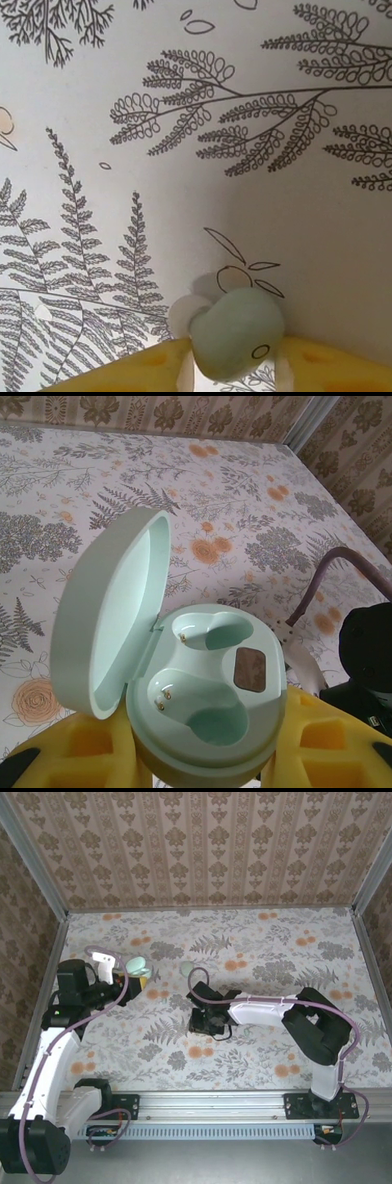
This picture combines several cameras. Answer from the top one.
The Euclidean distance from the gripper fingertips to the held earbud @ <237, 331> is 11 mm.
